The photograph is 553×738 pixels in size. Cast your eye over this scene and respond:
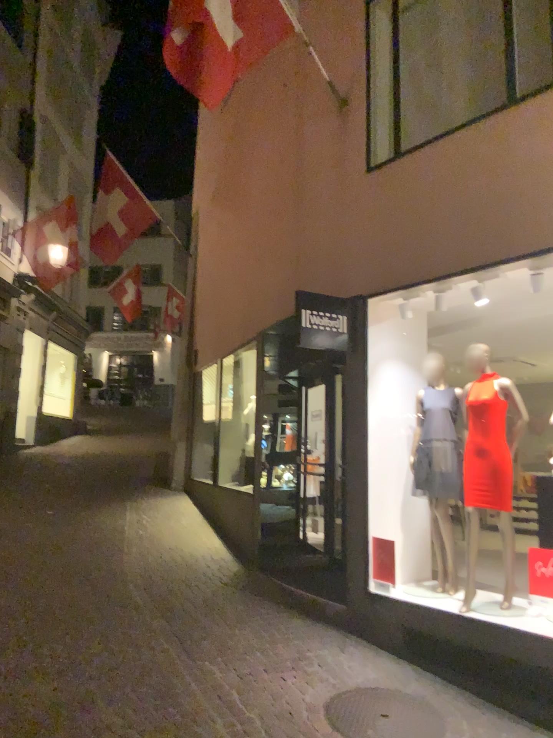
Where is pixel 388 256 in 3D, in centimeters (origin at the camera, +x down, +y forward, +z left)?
(-85, 499, -93)

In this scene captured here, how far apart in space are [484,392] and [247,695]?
8.45ft

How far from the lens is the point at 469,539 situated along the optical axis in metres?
4.38

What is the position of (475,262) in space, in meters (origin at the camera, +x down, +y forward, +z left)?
(-0.70, 4.36, -1.42)

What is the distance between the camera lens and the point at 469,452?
14.5 ft

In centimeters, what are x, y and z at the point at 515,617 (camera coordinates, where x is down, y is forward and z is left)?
(165, 394, -155)

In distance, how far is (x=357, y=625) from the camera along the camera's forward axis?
4.80 metres

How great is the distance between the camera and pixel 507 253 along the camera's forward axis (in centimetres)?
416

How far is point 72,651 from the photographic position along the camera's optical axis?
157 inches

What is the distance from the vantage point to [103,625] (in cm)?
447

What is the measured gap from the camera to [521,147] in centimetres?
411

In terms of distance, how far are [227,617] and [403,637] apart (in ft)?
4.52

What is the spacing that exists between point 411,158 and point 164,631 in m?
4.09

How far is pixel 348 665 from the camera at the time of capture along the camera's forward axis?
418 centimetres

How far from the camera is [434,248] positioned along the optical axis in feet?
15.2

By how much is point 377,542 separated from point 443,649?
0.92m
